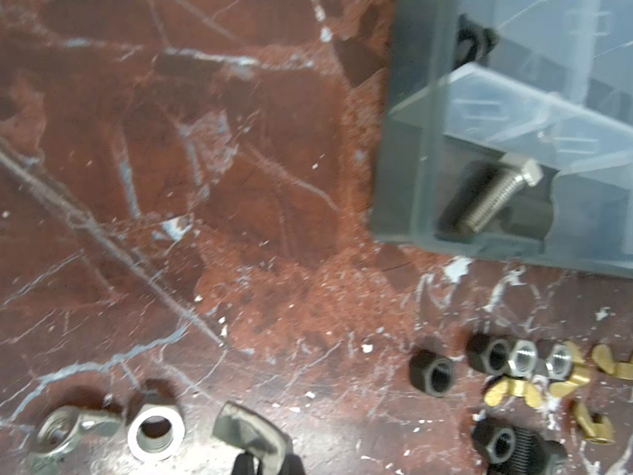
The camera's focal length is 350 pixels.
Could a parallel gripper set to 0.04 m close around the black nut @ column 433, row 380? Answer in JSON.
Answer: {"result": true}
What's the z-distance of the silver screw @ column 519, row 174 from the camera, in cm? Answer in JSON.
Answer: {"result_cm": 20.2}
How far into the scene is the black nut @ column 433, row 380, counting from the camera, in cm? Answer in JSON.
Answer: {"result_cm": 21.5}
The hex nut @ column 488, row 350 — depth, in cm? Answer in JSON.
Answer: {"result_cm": 21.8}
